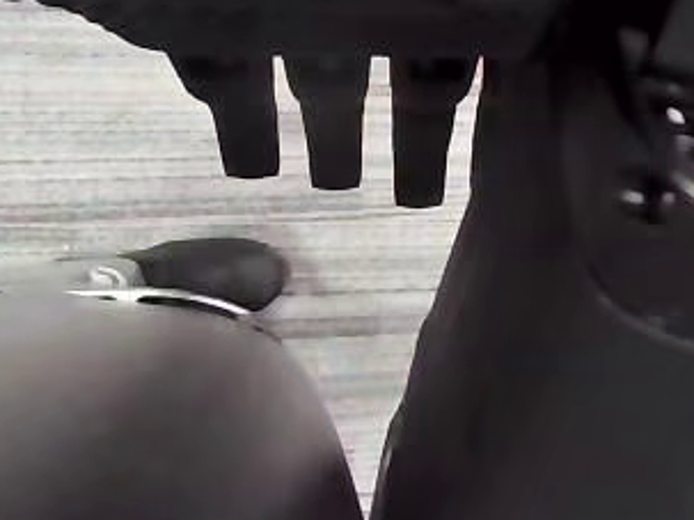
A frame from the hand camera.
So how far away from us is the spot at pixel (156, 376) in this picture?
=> 8.8 centimetres.
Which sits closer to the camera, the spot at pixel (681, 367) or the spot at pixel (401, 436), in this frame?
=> The spot at pixel (681, 367).
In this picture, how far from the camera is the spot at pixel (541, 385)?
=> 7.6 centimetres.
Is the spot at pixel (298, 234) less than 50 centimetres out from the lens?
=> No.
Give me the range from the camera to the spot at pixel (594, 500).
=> 8.4 centimetres.
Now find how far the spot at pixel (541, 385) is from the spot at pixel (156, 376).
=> 4.6 centimetres.
